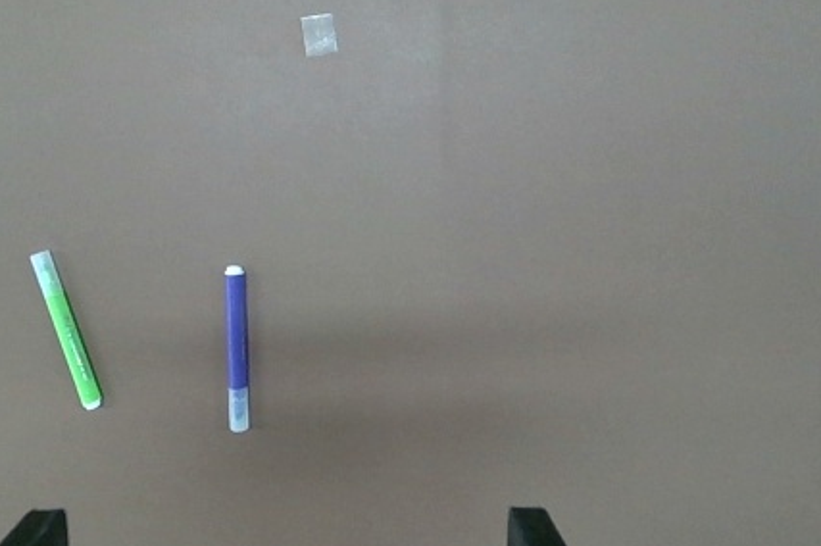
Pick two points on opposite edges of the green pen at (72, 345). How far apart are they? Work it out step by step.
True span ≈ 13.2 cm
Edge pixels: (40, 253), (95, 408)
Span in the image = √((95 − 40)² + (408 − 253)²) = 164 px
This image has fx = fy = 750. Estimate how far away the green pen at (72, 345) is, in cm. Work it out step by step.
Depth = focal length × true span ÷ span in the image = 750 × 13.2 ÷ 164 = 60.4 cm
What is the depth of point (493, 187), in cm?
56.7
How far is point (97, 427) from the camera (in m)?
0.607
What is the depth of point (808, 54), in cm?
54.4
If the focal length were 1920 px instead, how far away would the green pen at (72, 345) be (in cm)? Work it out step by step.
Depth = focal length × true span ÷ span in the image = 1920 × 13.2 ÷ 164 = 154.5 cm
